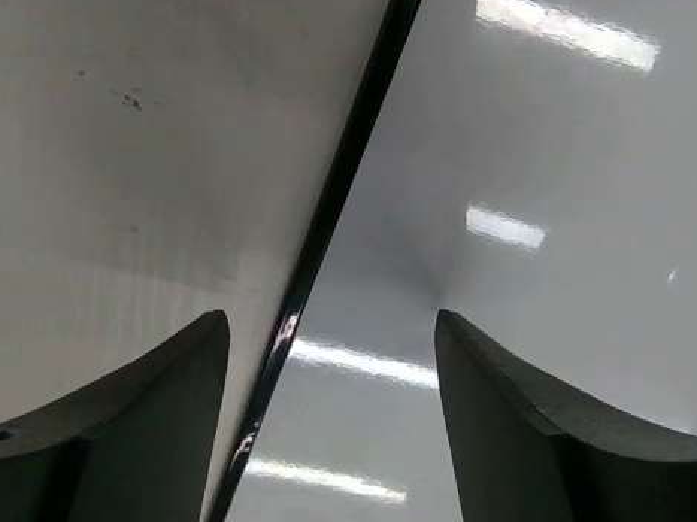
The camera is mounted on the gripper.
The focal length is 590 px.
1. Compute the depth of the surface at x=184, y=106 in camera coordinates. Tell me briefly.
Depth: 13.4 centimeters.
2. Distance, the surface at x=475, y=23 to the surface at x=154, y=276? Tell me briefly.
Approximately 10.3 centimeters.
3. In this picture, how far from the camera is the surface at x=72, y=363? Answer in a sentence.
It's 17.5 centimeters away.
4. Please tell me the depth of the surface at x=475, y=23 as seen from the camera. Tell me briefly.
Estimated at 12.4 centimeters.
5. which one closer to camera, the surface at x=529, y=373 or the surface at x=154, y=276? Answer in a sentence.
The surface at x=529, y=373 is in front.
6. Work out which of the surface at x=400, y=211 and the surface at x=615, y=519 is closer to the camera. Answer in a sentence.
The surface at x=615, y=519 is nearer the lens.
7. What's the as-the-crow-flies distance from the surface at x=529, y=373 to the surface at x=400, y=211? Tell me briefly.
About 5.9 centimeters, straight-line.
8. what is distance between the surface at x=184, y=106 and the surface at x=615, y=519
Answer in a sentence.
The distance is about 11.7 centimeters.
